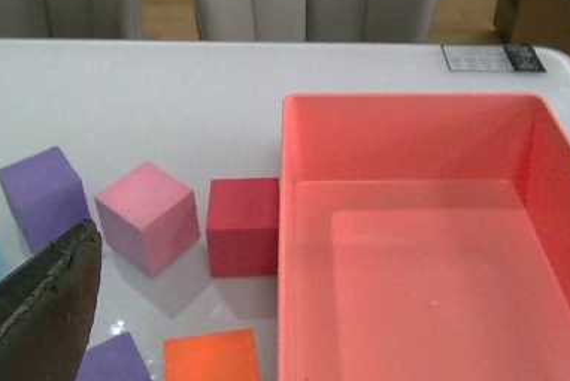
Operator: pointing at the red bin at column 446, row 292: required horizontal and vertical move
Answer in centimeters.
Robot: 12.0 right / 32.6 down
Operator: How far must the end effector move forward until its tips are level with the red bin at column 446, row 292? Answer in centimeters. Leave out the unit.
Robot: 28.6
